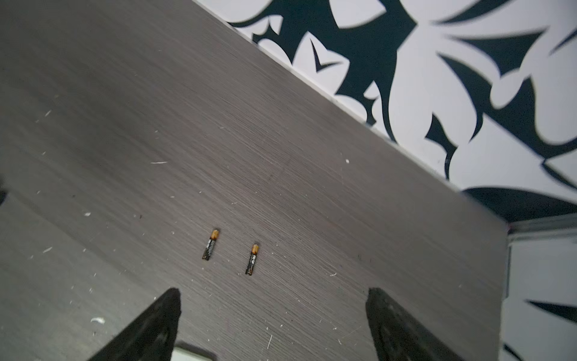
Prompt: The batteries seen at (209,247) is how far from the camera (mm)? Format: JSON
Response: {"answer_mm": 306}

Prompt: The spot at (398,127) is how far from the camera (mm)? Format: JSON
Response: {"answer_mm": 469}

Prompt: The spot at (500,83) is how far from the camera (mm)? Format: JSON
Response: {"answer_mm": 328}

